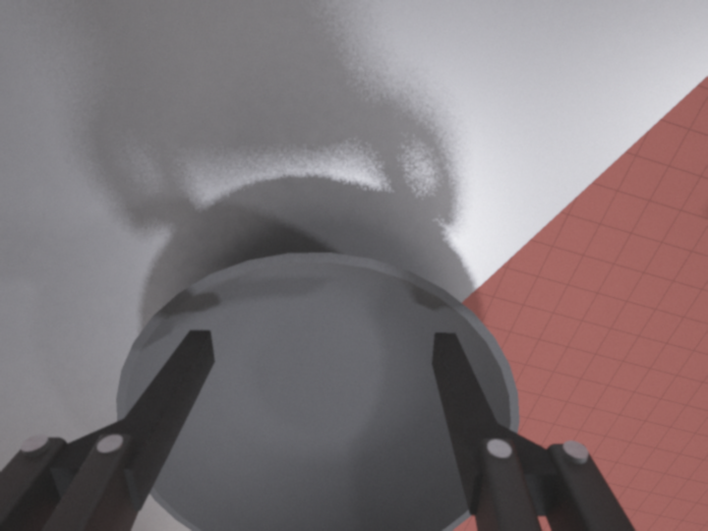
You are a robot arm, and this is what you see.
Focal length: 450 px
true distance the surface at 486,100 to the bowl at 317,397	133 millimeters
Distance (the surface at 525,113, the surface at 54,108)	157 millimeters
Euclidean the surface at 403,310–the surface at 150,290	98 millimeters
